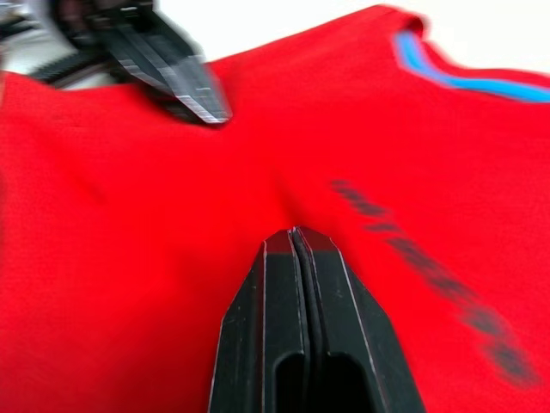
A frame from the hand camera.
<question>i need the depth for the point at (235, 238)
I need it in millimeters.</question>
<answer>Approximately 104 mm.</answer>
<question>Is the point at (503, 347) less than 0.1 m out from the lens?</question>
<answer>Yes.</answer>
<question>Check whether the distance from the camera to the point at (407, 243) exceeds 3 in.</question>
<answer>Yes.</answer>
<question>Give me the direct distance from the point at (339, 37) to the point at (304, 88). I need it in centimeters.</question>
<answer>5.2 cm</answer>
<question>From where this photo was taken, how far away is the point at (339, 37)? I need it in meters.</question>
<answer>It's 0.180 m away.</answer>
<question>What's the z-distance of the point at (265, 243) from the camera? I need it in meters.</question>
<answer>Approximately 0.081 m.</answer>
